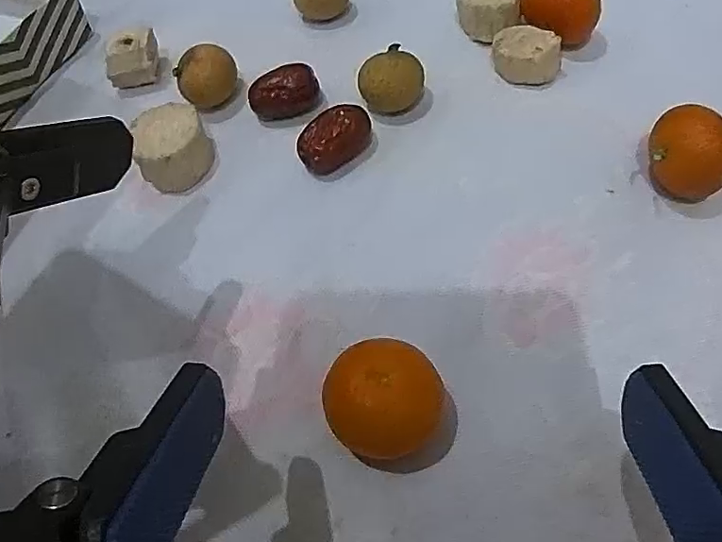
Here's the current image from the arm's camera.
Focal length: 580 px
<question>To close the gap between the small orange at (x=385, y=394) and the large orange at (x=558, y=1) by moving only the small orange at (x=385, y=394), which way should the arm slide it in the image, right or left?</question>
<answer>Right</answer>
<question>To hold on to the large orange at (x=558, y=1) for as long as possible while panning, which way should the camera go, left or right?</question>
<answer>Right</answer>
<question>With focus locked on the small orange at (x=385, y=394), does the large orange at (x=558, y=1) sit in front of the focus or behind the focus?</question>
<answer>Behind the focus</answer>
